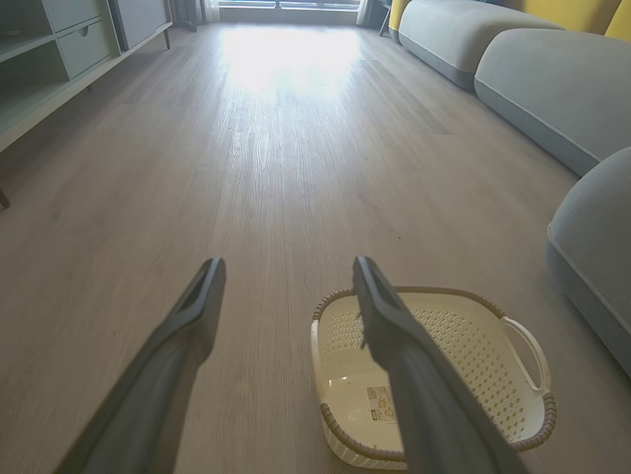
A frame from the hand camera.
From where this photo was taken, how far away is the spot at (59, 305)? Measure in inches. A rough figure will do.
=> 25 inches.
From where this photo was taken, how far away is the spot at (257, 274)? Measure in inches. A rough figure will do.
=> 29 inches.
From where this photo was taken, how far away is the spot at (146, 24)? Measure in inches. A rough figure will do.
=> 64 inches.
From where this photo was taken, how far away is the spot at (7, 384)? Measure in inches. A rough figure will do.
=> 20 inches.
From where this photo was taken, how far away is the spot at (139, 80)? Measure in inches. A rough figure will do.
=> 66 inches.
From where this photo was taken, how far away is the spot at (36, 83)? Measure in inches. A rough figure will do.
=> 41 inches.
